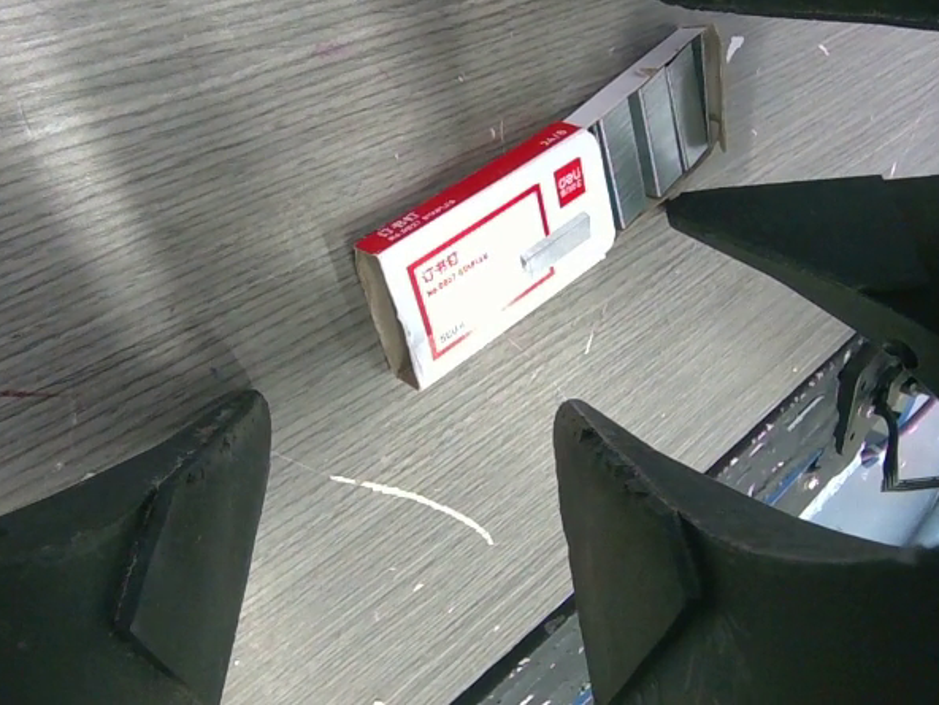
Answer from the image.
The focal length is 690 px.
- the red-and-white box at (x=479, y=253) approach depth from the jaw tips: 34 mm
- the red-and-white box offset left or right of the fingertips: right: 17 mm
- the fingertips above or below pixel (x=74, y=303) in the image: below
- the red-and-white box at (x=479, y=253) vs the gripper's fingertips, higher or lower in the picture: higher
